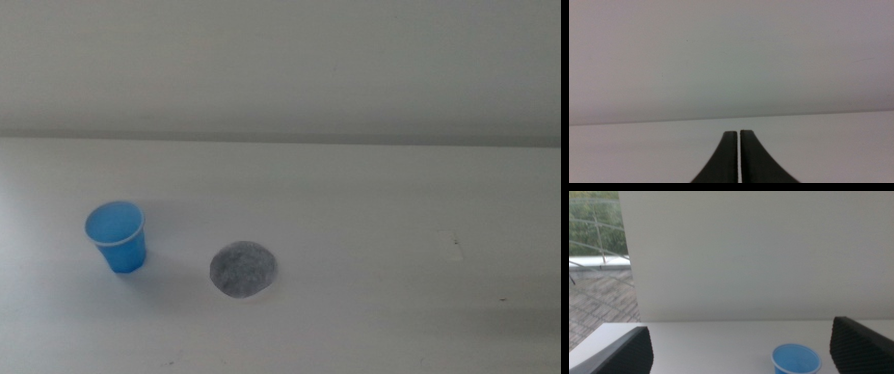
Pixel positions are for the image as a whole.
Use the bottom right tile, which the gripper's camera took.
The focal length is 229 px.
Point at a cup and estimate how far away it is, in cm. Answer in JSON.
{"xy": [796, 359], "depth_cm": 38.3}
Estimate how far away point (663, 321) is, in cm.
66.1
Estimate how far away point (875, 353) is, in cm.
8.2
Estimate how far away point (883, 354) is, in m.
0.080
